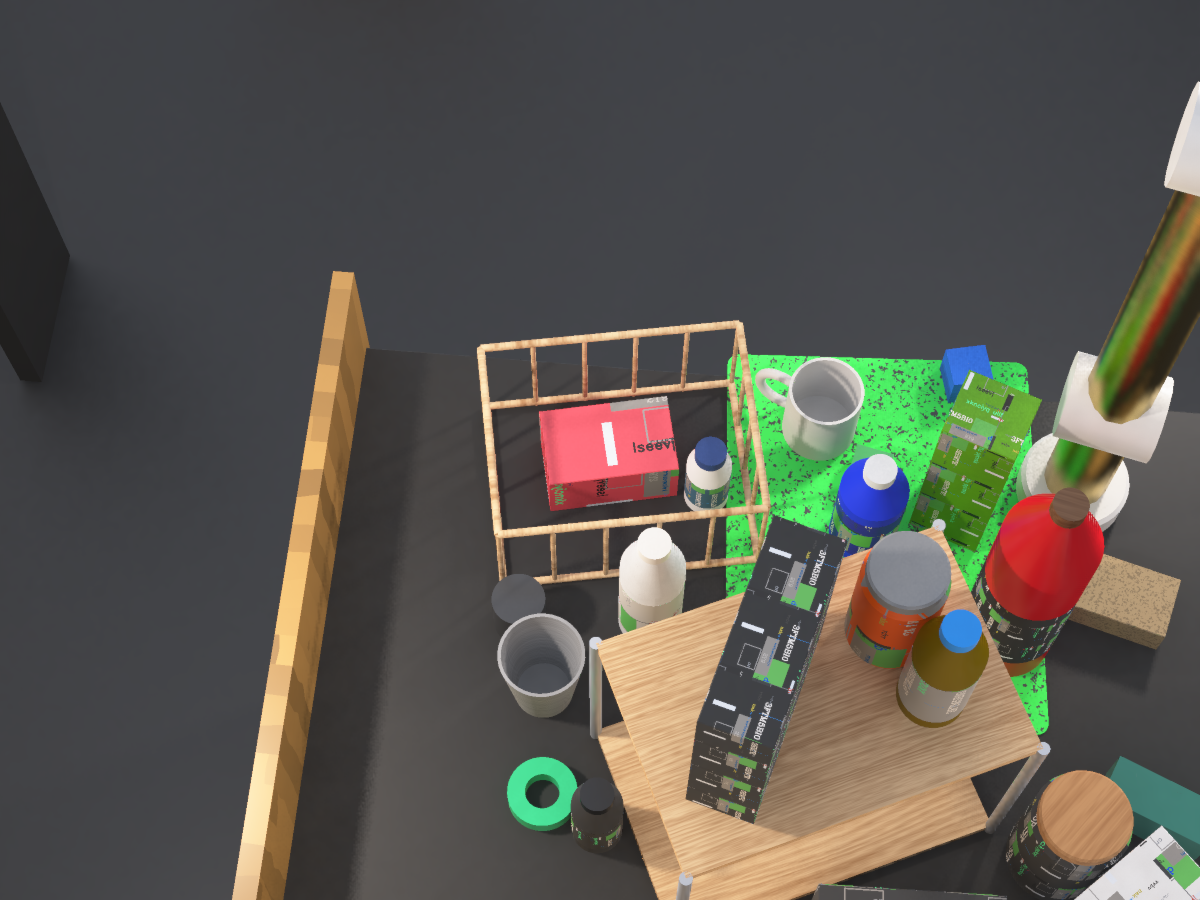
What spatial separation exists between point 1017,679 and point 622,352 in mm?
1298

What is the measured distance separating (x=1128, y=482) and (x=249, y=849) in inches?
35.39

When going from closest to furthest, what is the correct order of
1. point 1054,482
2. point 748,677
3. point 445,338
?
1. point 748,677
2. point 1054,482
3. point 445,338

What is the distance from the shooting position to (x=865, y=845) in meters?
1.890

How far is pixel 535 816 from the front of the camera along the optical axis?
6.210 ft

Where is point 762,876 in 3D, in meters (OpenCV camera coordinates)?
(0.146, 0.384, 1.878)

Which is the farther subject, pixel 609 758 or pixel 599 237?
pixel 599 237

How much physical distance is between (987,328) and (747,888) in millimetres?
1498

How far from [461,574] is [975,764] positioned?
56.7cm

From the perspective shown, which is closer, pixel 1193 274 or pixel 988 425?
pixel 1193 274

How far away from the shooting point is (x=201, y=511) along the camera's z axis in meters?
3.049

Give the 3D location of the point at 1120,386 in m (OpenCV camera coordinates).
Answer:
(0.445, -0.054, 1.785)

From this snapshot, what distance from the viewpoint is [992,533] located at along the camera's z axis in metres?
2.028

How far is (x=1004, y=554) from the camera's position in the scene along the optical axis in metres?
1.768

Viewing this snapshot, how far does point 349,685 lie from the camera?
196.4 cm

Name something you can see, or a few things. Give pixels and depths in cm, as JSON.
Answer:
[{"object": "cylinder", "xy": [516, 600], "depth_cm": 193.8}]

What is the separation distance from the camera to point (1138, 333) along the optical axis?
1711 millimetres

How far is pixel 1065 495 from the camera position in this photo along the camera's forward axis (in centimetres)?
170.6
